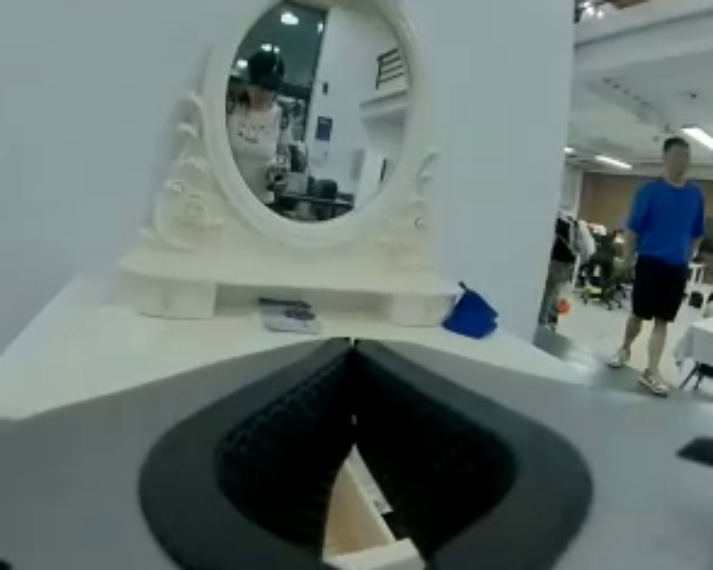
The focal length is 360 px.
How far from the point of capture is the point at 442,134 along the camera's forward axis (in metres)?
0.897

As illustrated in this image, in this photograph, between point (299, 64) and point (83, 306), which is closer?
point (83, 306)

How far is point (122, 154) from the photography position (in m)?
0.654

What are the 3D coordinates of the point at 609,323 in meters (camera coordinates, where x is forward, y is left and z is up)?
(4.500, -3.322, -0.691)

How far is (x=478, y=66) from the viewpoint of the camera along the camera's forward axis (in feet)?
2.891

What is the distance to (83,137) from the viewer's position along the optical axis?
24.15 inches

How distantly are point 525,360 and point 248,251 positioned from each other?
0.634 metres

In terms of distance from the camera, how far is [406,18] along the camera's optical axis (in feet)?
2.369

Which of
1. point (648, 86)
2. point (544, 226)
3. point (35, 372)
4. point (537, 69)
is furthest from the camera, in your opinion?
point (648, 86)

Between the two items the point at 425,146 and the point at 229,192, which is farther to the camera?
the point at 425,146

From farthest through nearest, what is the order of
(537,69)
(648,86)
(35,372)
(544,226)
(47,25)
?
(648,86) → (544,226) → (537,69) → (47,25) → (35,372)

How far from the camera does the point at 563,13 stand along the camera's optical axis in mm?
972

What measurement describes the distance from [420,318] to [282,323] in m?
0.320

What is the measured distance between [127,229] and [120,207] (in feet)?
0.162

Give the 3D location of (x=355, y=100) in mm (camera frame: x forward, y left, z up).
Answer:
(802, 3, 439)

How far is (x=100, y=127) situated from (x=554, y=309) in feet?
14.692

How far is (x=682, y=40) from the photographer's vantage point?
6.270 ft

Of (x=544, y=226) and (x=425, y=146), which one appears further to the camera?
(x=544, y=226)

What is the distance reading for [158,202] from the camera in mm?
682

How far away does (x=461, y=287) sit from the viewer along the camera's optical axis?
91.8 cm

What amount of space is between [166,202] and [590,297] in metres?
6.039

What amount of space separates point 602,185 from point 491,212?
5934mm

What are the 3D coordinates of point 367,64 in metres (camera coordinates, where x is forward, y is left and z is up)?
(0.778, -0.028, 0.531)
